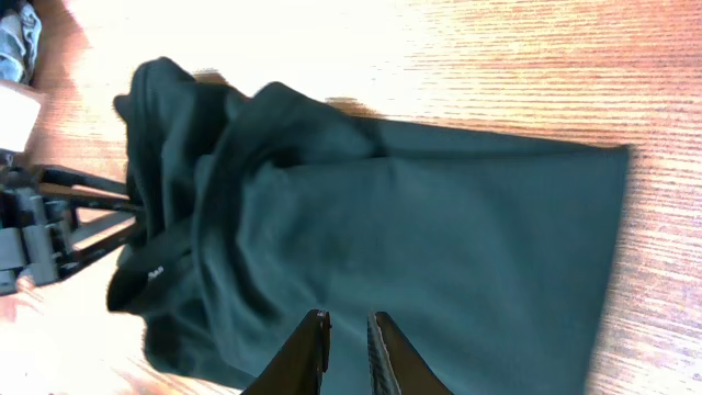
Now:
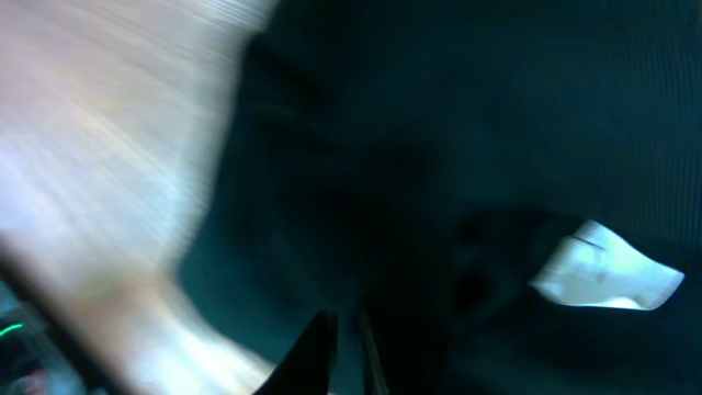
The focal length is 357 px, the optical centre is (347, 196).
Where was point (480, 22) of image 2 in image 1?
[307, 133]
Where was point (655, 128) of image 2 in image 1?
[406, 158]
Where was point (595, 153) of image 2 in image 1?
[387, 180]
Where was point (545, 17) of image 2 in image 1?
[334, 121]
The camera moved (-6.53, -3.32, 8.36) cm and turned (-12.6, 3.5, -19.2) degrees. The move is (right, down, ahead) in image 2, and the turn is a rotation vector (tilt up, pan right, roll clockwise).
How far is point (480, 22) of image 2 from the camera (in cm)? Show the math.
Same point in image 1: (307, 133)
Lens distortion: small
With the camera's turn undone = (307, 133) rotated by (12.6, -3.5, 19.2) degrees = (320, 33)
Parallax in x = 320 - 480 = -160 px
Pixels from centre = 320 - 347 = -27 px
Depth = (focal length · move right - pixels from centre · move ahead) / parallax = (357 · (-6.53) - (-27) · 8.36) / (-160) = (-2331.21 - (-225.72)) / (-160) = -2105.49 / (-160) = 13.2 cm
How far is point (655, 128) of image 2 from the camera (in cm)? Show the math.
Same point in image 1: (406, 158)
Lens distortion: small
With the camera's turn undone = (406, 158) rotated by (12.6, -3.5, 19.2) degrees = (409, 97)
Parallax in x = 409 - 655 = -246 px
Pixels from centre = 409 - 347 = 62 px
Depth = (focal length · move right - pixels from centre · move ahead) / parallax = (357 · (-6.53) - 62 · 8.36) / (-246) = (-2331.21 - 518.32) / (-246) = -2849.53 / (-246) = 11.6 cm
